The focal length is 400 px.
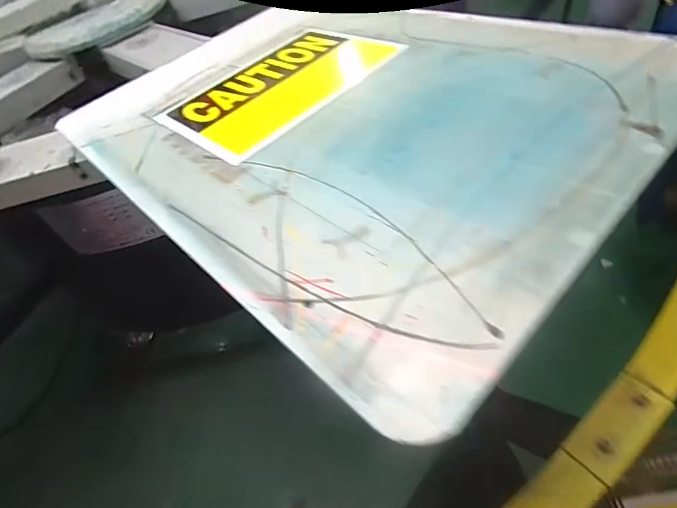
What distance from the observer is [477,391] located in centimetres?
26.8

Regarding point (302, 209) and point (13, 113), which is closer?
point (302, 209)

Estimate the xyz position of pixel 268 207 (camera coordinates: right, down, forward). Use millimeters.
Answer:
(-78, -51, 441)

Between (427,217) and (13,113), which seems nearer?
(427,217)

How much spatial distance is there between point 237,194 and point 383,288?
8.93 inches

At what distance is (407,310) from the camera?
320 mm

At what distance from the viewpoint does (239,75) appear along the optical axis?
2.285 ft

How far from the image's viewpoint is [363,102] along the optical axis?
54.7cm

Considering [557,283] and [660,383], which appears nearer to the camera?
[557,283]

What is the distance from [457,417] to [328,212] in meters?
0.23

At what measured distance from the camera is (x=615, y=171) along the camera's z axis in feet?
1.22

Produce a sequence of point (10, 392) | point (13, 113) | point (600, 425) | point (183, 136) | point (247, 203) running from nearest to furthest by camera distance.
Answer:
point (600, 425)
point (247, 203)
point (183, 136)
point (13, 113)
point (10, 392)

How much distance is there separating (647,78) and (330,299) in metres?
0.44

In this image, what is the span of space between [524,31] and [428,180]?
0.34 metres

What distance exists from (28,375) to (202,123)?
1.18m

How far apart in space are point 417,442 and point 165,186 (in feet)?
1.42

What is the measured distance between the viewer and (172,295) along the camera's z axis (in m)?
1.48

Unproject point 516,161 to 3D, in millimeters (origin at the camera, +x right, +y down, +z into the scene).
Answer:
(182, -94, 407)

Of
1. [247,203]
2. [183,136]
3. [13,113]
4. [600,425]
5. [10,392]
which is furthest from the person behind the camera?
[10,392]

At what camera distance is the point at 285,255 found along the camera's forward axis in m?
0.39

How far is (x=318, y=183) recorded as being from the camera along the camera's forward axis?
0.45 m

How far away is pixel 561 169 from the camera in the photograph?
1.275ft

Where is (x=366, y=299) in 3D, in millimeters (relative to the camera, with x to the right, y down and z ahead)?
(24, 38, 337)
